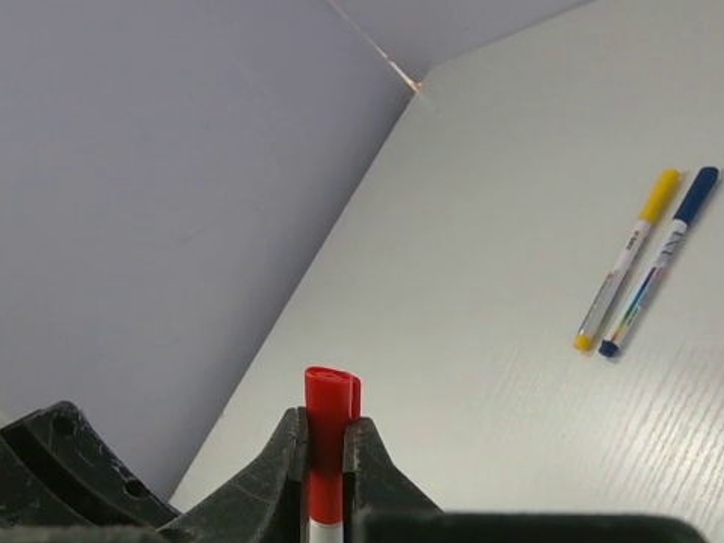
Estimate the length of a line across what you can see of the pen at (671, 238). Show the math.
Real span: about 14.1 cm
Opposite edges: (606, 355), (712, 167)
Span in pixels = sqrt((712 - 606)^2 + (355 - 167)^2) = 216 px
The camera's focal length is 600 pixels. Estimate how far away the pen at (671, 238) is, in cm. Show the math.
Depth = focal length * real span / span in pixels = 600 * 14.1 / 216 = 39.2 cm
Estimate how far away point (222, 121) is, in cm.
75.8
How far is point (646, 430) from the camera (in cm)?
33.1
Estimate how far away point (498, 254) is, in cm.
51.0
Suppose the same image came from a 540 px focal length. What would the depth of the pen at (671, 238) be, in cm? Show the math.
Depth = focal length * real span / span in pixels = 540 * 14.1 / 216 = 35.2 cm
